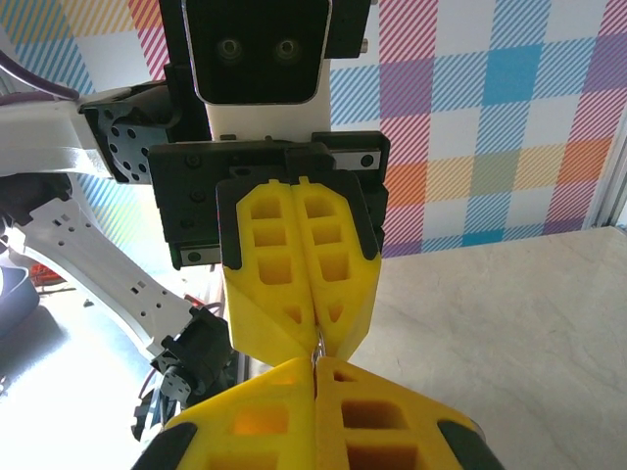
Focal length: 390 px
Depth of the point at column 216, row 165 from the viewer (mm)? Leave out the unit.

147

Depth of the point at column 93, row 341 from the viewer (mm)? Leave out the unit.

633

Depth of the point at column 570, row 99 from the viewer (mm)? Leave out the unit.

653

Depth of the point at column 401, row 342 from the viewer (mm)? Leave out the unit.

567

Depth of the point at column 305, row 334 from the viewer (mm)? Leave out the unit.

106

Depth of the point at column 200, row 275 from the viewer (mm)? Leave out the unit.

744

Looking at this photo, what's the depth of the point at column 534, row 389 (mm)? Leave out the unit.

484

